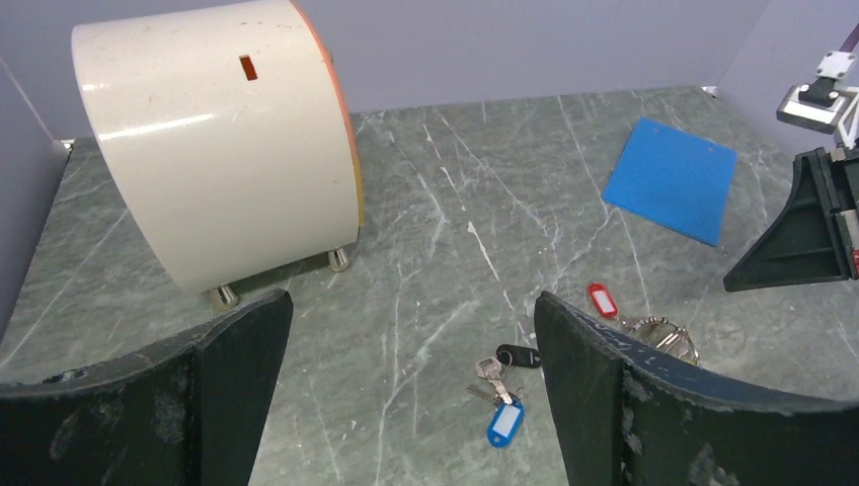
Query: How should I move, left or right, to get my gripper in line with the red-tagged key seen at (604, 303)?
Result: right
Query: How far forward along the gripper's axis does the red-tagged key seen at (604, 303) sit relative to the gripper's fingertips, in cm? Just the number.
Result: 18.7
